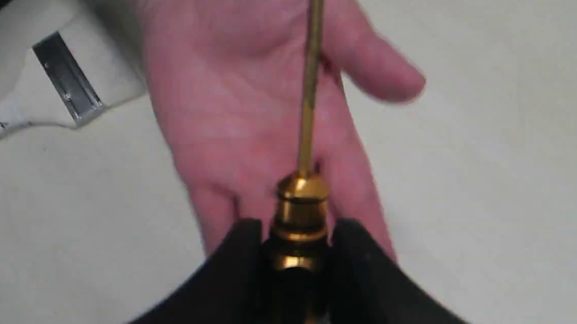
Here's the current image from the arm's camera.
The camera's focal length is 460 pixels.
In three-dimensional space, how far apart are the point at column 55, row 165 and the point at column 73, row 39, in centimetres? 12.3
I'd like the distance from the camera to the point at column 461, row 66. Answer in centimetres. 39.1
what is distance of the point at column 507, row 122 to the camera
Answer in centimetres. 37.4
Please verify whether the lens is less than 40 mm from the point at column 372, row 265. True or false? false
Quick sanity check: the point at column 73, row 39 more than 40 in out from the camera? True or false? false
